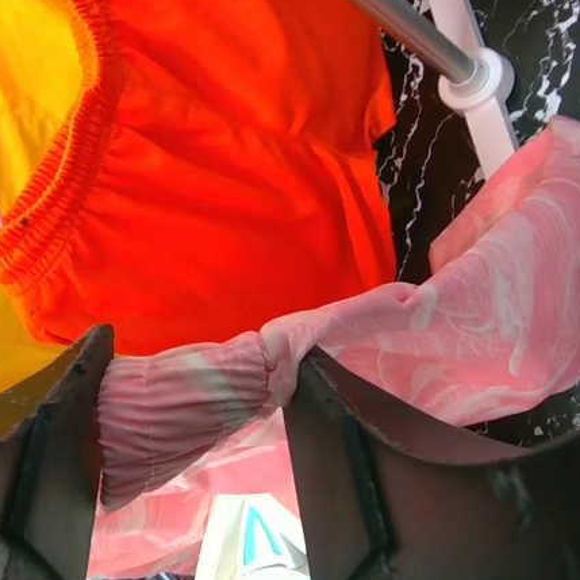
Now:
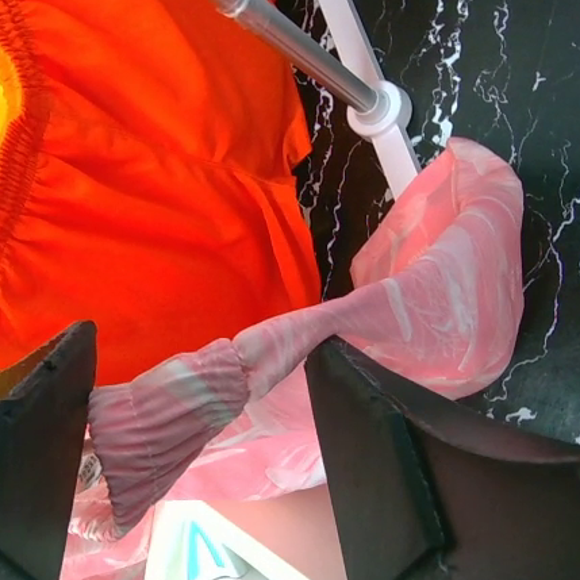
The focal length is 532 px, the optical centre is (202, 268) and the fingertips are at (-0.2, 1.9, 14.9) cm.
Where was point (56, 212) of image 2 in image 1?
[127, 184]
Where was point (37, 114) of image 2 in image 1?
[112, 83]
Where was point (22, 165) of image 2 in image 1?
[95, 136]
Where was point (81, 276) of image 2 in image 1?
[150, 249]
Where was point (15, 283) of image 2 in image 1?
[85, 254]
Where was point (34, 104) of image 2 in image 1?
[109, 73]
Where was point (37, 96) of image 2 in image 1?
[112, 65]
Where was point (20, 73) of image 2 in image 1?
[97, 41]
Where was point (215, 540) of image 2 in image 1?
[274, 528]
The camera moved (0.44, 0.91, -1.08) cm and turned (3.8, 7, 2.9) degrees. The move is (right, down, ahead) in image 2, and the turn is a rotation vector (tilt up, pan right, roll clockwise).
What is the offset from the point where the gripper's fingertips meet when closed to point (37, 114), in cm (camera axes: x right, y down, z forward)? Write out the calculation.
Match in image 1: (112, 83)
Lens distortion: small
Without the rotation = (112, 83) rotated by (-3.8, -7, -2.9) degrees = (37, 123)
Disparity in y = 123 − 114 = 9 px, too small to triangulate
Depth ≈ 34.6 cm
Right of the camera ≈ -10.9 cm
Down from the camera ≈ -10.1 cm
From the fingertips = (right, down, depth) − fingertips = (-10.9, -10.1, 34.6) − (-0.2, 1.9, 14.9) = (-10.7, -12.0, 19.7) cm
Is that point where the fingertips would close? no
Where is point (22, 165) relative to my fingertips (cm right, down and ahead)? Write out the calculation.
Match in image 1: (95, 136)
Lens distortion: small
Without the rotation = (95, 136) rotated by (-3.8, -7, -2.9) degrees = (21, 176)
Disparity in y = 176 − 165 = 11 px
Pixels from centre = 176 − 268 = -92 px
Depth = (focal length × move down − pixels from centre × move ahead) / disparity = (532 × 0.91 − (-92) × (-1.08)) / 11 = (484.12 − 99.36) / 11 = 384.76 / 11 = 35.0 cm
Right of the camera ≈ -12.0 cm
Down from the camera ≈ -6.8 cm
From the fingertips = (right, down, depth) − fingertips = (-12.0, -6.8, 35.0) − (-0.2, 1.9, 14.9) = (-11.8, -8.7, 20.1) cm
Is that point where the fingertips would close? no
